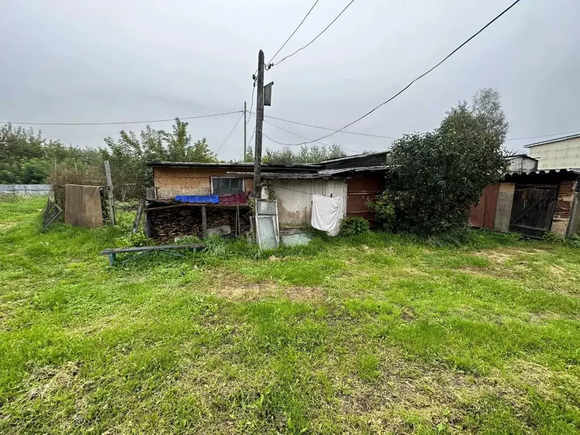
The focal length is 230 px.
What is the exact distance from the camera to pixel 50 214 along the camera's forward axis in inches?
318

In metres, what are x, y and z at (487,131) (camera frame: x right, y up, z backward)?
(16.62, 7.26, -19.71)

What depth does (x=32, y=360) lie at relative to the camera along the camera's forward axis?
8.05 feet

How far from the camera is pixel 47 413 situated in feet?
6.44

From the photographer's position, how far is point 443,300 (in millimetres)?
3910

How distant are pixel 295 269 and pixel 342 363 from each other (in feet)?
8.82

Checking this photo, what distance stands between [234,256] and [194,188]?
3.96 m

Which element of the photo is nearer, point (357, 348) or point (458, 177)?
point (357, 348)

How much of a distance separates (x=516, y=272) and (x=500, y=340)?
335 centimetres

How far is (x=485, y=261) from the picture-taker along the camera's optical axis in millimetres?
5781

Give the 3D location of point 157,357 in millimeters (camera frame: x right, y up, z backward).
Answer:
(-1446, -1520, -2550)

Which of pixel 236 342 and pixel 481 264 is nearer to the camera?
pixel 236 342

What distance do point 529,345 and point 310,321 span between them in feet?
8.70

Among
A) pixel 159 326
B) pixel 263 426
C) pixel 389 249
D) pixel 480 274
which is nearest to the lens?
pixel 263 426

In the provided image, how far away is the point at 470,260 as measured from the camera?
19.4ft

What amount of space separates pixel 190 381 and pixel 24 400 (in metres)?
1.38

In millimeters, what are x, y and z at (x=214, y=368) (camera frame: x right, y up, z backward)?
(-790, -1584, -2447)

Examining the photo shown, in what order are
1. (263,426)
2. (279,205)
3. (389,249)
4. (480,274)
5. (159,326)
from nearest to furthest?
(263,426), (159,326), (480,274), (389,249), (279,205)

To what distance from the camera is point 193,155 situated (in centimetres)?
1684

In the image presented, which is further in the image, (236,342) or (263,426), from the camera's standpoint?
(236,342)

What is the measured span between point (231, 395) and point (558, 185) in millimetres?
10961

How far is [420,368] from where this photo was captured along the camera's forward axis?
8.24 feet

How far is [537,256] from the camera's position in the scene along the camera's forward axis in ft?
20.5
